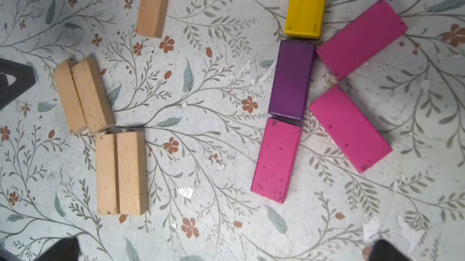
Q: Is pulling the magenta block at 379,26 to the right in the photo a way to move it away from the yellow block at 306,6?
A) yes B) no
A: A
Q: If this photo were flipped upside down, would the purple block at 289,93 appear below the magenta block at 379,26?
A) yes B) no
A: B
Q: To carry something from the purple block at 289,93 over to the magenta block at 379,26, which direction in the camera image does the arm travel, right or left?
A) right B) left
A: A
